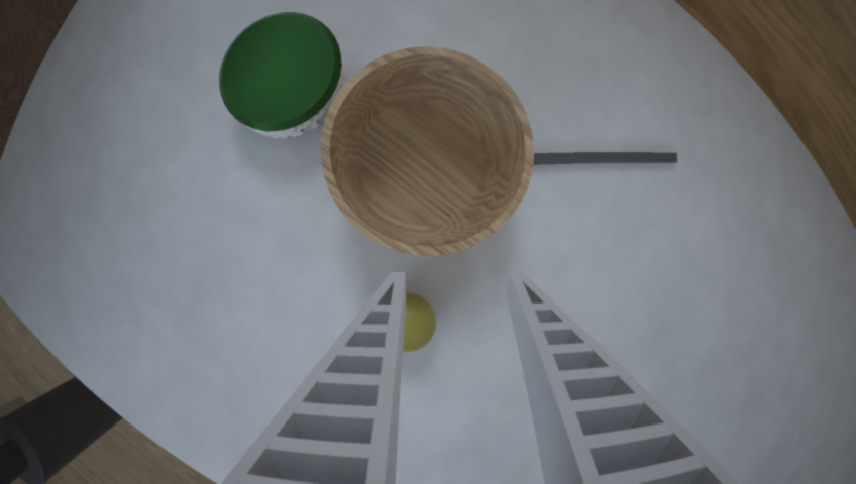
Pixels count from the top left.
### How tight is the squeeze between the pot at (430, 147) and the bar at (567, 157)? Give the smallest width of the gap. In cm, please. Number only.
3

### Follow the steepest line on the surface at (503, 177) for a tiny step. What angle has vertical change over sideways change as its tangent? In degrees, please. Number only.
79

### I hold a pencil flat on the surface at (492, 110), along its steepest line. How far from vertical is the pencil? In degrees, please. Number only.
10

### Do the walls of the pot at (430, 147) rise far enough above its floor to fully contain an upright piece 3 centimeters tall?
yep

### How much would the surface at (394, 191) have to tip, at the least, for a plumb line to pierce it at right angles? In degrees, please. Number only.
0

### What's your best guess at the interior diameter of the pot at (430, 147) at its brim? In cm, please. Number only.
11

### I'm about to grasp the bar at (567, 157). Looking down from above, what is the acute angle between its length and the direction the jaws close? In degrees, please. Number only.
4

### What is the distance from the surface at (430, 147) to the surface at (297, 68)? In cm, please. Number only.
10

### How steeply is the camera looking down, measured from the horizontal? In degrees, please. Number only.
84

